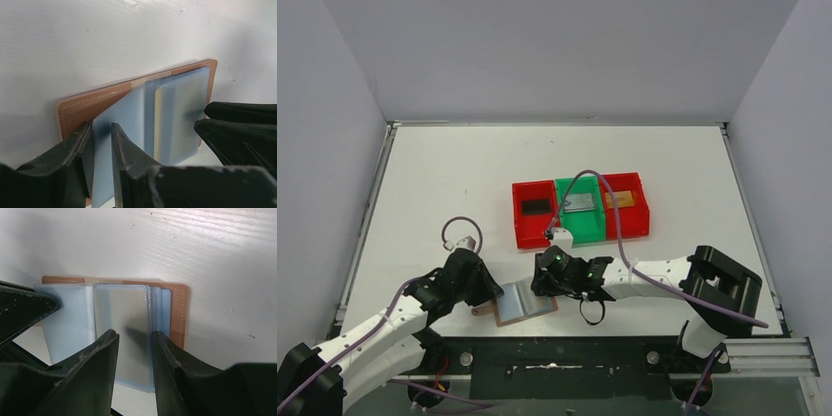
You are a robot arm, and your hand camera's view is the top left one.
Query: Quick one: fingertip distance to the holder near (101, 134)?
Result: 0.6 cm
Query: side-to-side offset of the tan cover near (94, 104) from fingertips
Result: left 0.6 cm
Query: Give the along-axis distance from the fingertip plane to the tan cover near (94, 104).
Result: 1.2 cm
